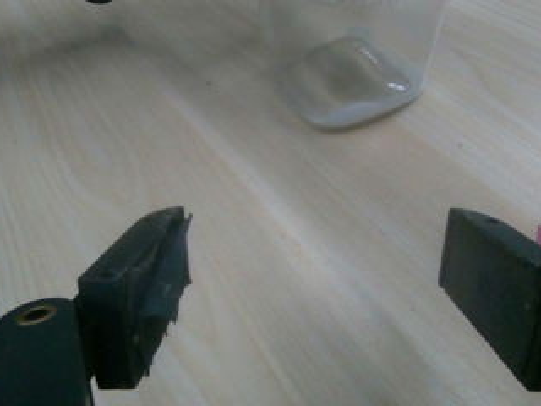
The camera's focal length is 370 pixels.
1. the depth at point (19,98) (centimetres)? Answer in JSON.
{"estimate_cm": 21.7}
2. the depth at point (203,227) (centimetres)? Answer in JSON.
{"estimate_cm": 15.7}
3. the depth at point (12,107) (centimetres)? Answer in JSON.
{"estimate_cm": 21.3}
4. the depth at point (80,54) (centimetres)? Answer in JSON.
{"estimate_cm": 23.8}
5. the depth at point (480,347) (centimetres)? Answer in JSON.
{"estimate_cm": 12.1}
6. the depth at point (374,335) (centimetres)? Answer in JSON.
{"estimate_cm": 12.6}
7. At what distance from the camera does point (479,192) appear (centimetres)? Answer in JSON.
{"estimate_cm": 15.5}
